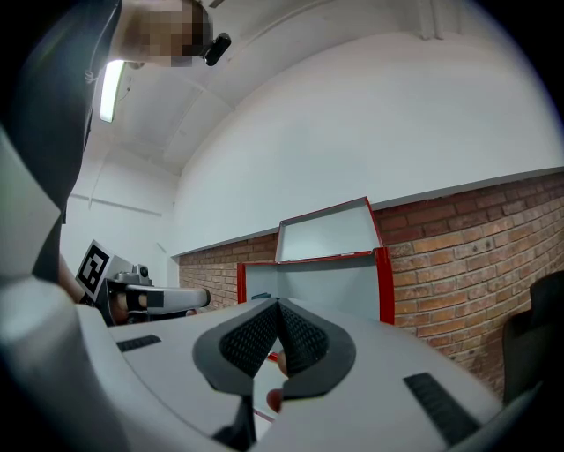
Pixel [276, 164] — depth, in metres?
0.703 m
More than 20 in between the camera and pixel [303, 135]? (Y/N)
Y
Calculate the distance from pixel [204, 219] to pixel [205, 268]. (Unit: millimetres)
514 mm
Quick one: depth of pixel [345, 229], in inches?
16.1 in
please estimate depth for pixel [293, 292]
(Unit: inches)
16.0 in
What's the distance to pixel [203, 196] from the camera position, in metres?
1.215 m
